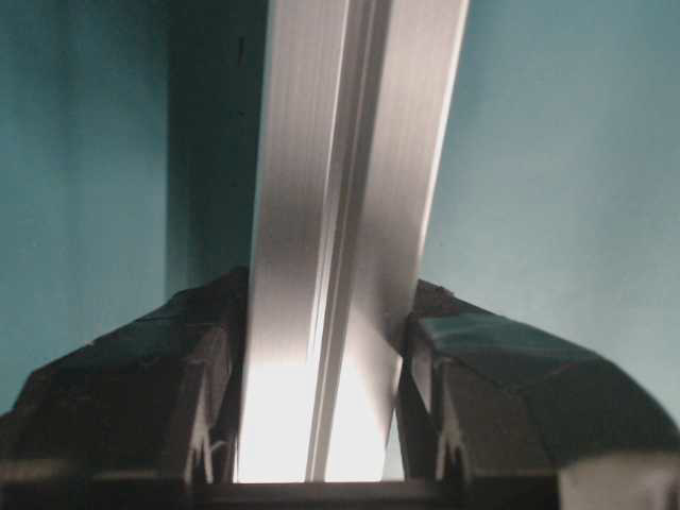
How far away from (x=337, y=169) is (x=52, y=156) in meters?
0.086

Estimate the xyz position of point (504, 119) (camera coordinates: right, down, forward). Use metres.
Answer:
(0.045, -0.033, 0.173)

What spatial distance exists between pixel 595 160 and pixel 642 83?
0.86 inches

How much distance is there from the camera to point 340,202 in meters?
0.118

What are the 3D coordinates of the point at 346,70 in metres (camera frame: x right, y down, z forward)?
(0.003, -0.029, 0.110)

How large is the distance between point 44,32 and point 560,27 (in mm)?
122

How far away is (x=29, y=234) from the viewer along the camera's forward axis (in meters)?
0.175

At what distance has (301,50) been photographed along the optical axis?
10.6 cm

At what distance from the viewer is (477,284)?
19.1 cm

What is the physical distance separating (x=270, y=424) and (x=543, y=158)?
0.331 ft

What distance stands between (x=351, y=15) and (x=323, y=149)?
0.070 ft

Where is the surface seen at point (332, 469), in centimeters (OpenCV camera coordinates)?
(0.1, 4.3, 13.3)

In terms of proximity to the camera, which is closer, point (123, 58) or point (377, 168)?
point (377, 168)

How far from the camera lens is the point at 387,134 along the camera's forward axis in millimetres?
110

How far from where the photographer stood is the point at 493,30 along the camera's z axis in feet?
0.538

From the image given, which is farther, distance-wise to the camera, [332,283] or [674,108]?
[674,108]

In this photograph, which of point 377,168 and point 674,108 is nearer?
point 377,168

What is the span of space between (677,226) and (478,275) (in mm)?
55

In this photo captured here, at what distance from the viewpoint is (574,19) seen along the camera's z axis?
0.163 m

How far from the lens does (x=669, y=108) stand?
0.561ft

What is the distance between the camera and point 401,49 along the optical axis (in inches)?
4.15
